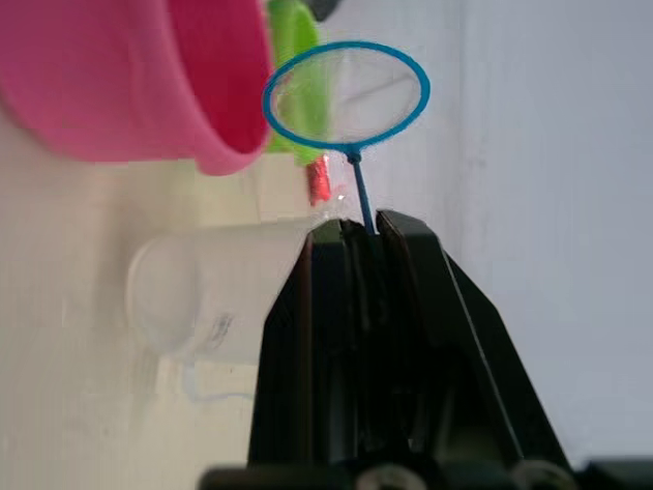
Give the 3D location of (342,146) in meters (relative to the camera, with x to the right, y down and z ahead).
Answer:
(0.006, -0.039, 0.159)

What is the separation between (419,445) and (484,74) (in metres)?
0.78

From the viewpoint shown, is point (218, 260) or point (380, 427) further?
point (218, 260)

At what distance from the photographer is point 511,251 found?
787 mm

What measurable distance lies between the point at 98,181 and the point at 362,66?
0.487 ft

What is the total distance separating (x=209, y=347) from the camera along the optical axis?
223mm

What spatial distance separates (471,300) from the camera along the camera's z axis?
6.4cm

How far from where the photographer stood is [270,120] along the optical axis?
0.557 feet

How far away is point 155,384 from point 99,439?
4.3 cm

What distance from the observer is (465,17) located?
694 mm

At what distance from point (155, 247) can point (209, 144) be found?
0.10m

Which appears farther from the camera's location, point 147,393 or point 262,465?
point 147,393

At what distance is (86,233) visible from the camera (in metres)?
0.21

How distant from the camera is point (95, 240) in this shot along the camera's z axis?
212 millimetres

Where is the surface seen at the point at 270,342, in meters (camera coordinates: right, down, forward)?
(-0.009, 0.016, 0.065)

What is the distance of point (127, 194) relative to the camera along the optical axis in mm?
232

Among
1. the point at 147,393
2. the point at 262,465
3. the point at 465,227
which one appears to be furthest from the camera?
the point at 465,227

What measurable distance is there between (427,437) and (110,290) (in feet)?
0.67

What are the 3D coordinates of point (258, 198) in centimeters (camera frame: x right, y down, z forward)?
(-6.5, -4.5, 38.7)

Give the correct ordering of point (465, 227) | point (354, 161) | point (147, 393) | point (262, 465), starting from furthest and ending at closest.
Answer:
point (465, 227) > point (147, 393) > point (354, 161) > point (262, 465)

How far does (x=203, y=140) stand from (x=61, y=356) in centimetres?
12.6

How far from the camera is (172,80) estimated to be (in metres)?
0.14

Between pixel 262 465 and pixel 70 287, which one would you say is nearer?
pixel 262 465
